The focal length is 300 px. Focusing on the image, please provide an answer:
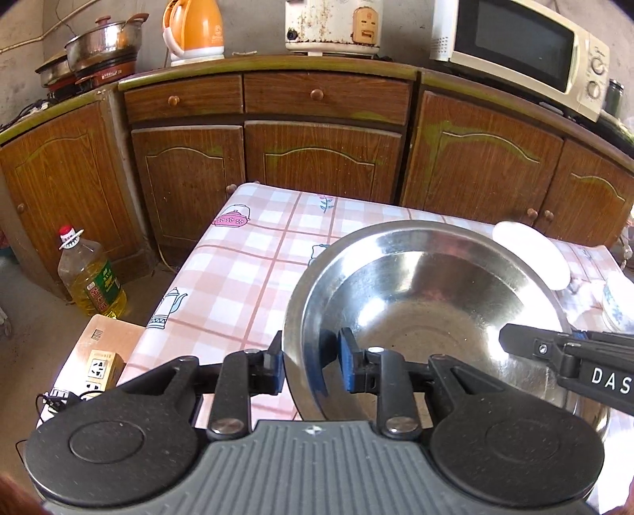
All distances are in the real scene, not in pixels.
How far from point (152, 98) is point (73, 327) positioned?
78.6 centimetres

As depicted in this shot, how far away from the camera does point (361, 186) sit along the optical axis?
684mm

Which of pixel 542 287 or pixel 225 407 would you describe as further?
pixel 542 287

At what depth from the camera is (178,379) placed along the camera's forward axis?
8.0 centimetres

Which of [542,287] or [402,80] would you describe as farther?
[402,80]

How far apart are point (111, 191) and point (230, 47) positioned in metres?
0.691

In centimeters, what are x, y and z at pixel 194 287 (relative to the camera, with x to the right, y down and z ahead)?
(-15.0, 2.1, 34.5)

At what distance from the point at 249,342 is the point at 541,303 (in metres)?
0.271

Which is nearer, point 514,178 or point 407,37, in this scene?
point 514,178

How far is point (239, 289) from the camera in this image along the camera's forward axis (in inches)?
13.94

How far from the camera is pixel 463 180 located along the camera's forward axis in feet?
1.976

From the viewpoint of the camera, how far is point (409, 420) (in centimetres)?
6.2

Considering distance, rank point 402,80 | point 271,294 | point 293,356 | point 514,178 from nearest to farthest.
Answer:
point 293,356 → point 271,294 → point 402,80 → point 514,178

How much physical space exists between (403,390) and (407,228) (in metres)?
0.120

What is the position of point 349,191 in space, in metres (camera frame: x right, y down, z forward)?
(0.082, -0.190, 0.696)

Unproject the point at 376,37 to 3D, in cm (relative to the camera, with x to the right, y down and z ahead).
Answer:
(15.8, -60.5, 57.9)

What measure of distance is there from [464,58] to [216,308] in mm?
703

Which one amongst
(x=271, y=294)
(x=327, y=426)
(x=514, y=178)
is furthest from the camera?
(x=514, y=178)

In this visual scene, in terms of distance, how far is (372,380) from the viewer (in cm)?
10.0

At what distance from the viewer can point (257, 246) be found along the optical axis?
0.416 meters

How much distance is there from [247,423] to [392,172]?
0.671 metres

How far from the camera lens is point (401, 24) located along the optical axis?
71.6cm

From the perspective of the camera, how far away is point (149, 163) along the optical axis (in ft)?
2.360
